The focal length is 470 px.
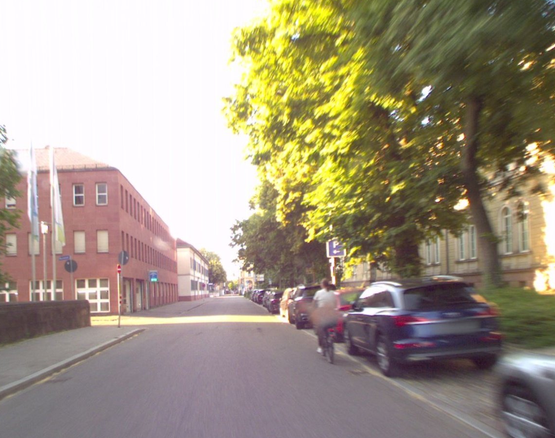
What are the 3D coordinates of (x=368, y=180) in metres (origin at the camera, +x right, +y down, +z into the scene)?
(3.33, -1.38, 19.26)

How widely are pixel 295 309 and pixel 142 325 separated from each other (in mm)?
8018

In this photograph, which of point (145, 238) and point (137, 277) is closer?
point (137, 277)

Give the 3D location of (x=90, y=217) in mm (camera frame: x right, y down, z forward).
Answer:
(-12053, -180, 28979)

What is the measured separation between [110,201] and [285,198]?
11.1 meters

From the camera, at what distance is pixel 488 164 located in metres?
14.0

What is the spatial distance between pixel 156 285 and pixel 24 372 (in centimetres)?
3574

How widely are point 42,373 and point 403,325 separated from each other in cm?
672

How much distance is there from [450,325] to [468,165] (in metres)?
7.33

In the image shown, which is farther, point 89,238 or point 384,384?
point 89,238

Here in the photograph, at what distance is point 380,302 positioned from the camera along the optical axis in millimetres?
10521

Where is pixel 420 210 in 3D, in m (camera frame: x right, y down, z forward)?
(4.82, -0.20, 17.58)

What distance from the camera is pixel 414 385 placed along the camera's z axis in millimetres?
7498

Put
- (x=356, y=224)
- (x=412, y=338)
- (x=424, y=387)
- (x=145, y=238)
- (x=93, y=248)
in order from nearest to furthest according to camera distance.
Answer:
1. (x=424, y=387)
2. (x=412, y=338)
3. (x=356, y=224)
4. (x=93, y=248)
5. (x=145, y=238)

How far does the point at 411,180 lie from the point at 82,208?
2066cm

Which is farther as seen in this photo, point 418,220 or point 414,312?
point 418,220

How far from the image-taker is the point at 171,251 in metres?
57.6

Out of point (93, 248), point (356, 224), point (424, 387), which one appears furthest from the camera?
point (93, 248)

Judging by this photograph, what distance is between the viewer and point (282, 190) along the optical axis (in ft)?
97.9

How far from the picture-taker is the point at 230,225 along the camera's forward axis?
50276 mm

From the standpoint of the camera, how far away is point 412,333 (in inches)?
308

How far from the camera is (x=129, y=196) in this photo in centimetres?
3281

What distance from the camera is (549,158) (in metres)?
15.2
